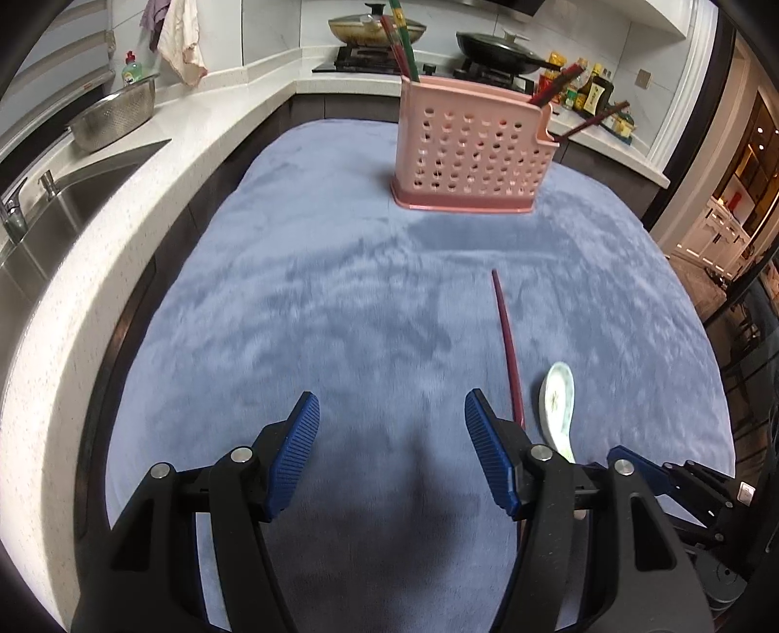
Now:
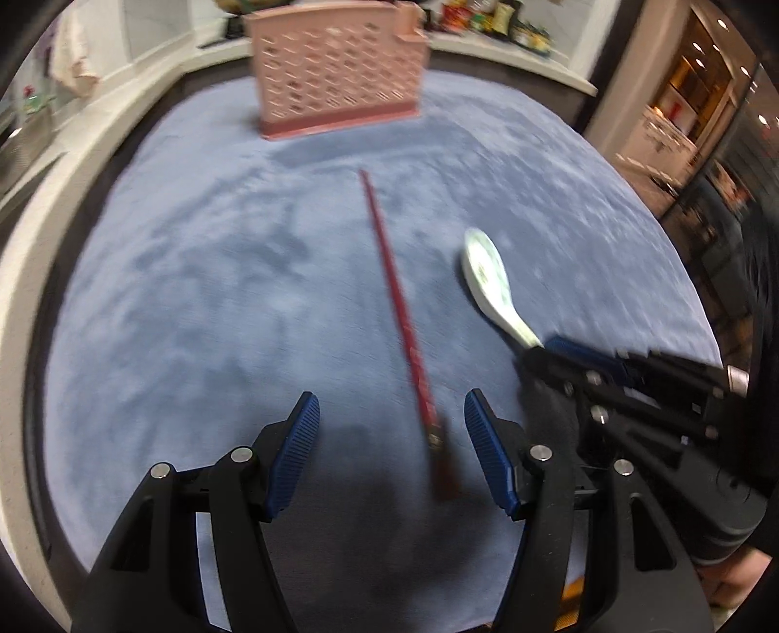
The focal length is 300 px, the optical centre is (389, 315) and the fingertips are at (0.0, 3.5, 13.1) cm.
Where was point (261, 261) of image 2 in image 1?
[407, 340]
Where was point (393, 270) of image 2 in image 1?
[515, 373]
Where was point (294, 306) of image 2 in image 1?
[436, 390]
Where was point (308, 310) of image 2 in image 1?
[447, 396]
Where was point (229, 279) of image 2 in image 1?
[376, 350]
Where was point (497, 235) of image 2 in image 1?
[589, 351]
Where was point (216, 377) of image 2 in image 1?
[360, 439]
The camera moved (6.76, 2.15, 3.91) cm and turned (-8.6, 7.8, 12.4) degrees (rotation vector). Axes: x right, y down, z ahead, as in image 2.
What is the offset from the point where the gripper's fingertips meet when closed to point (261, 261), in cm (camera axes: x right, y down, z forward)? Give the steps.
Match in image 1: (407, 340)
Lens distortion: too large to triangulate
Estimated depth: about 18.2 cm
Right of the camera: about -8.4 cm
Down from the camera: about -3.6 cm
From the fingertips = (right, down, depth) - fingertips = (-8.4, -3.6, 18.2) - (0.0, 3.5, 13.1) = (-8.4, -7.1, 5.1) cm
Would the fingertips close on that exact spot? no
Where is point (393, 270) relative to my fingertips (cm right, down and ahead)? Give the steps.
Match in image 1: (515, 373)
Lens distortion: too large to triangulate
Estimated depth: about 18.9 cm
Right of the camera = (x - centre x) * depth / focal length = (393 - 389) * 18.9 / 300 = 0.3 cm
Down from the camera = (y - centre y) * depth / focal length = (270 - 315) * 18.9 / 300 = -2.8 cm
From the fingertips = (right, down, depth) - fingertips = (0.3, -2.8, 18.9) - (0.0, 3.5, 13.1) = (0.3, -6.3, 5.8) cm
Would the fingertips close on that exact spot? no
